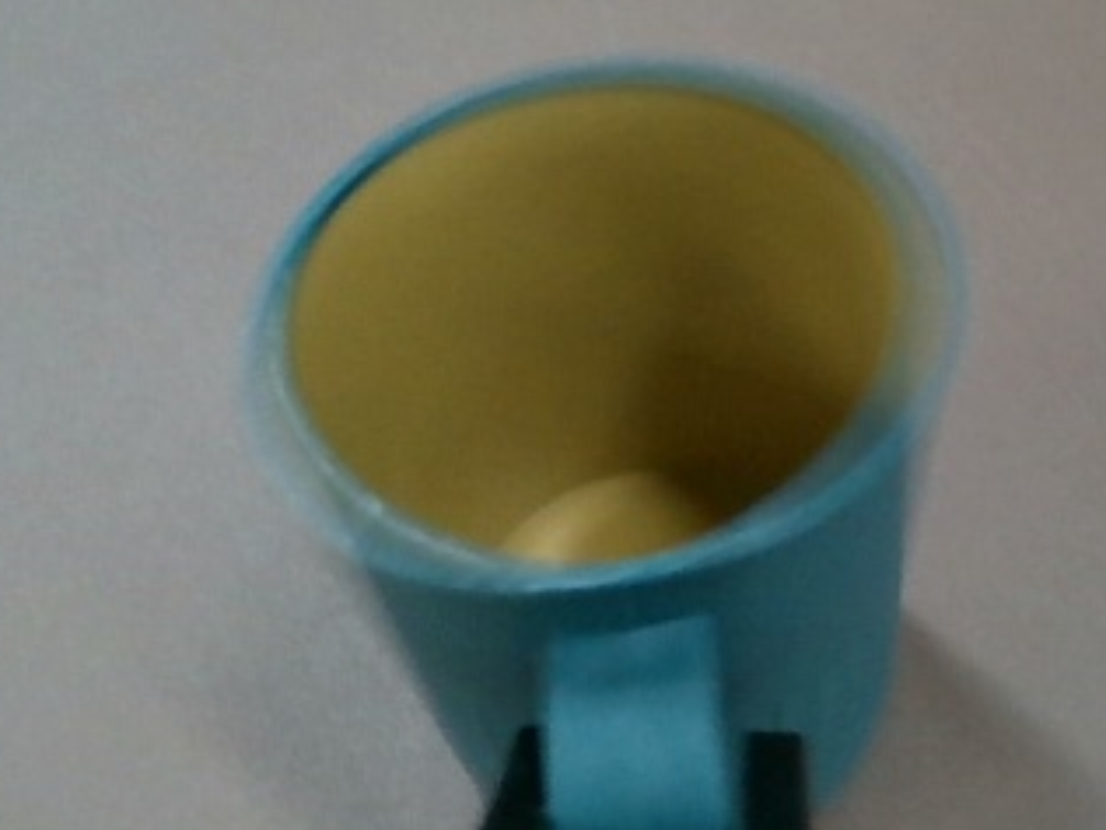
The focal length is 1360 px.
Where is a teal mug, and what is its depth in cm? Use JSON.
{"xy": [603, 344], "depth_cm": 21.2}
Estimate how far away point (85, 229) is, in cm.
33.9
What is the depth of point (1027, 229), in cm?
29.6
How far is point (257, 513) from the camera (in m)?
0.27
